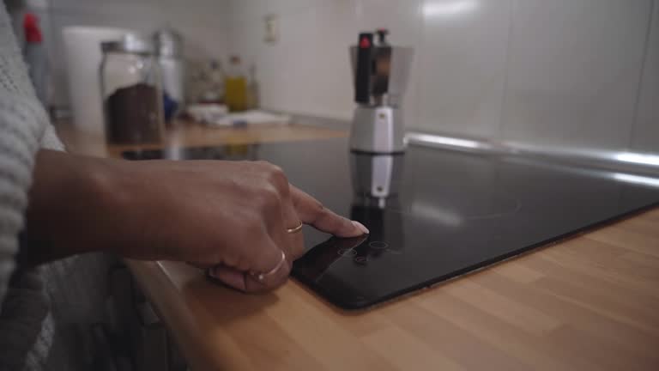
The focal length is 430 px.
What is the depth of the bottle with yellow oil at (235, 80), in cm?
176.4
